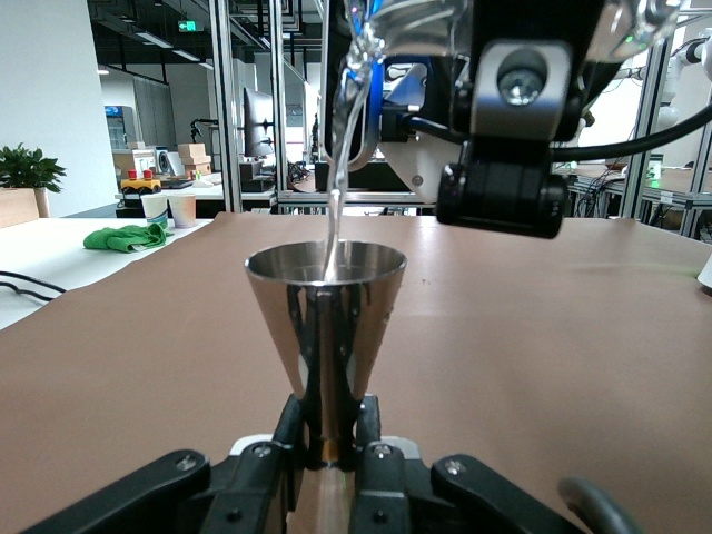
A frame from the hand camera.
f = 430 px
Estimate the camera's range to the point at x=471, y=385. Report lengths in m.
Roughly 0.399 meters.

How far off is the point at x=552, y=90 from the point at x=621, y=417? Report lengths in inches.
My estimate is 12.1 inches.

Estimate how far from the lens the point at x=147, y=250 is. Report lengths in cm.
Roughly 92.7 centimeters.

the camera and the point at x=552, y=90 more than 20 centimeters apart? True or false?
False.

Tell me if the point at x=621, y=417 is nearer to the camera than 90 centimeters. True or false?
True.

